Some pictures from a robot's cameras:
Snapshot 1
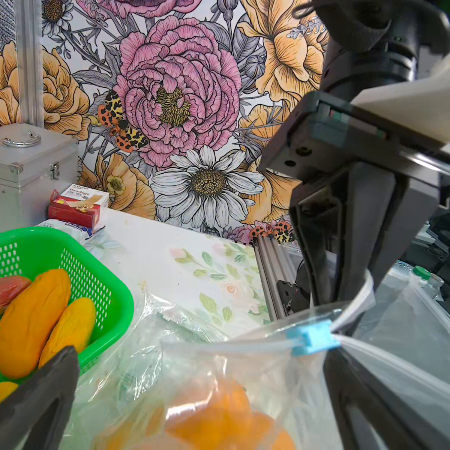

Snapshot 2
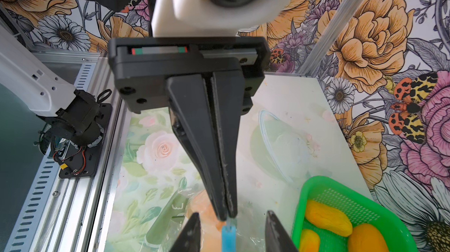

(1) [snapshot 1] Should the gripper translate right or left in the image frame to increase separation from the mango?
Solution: right
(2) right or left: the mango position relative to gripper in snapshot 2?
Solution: right
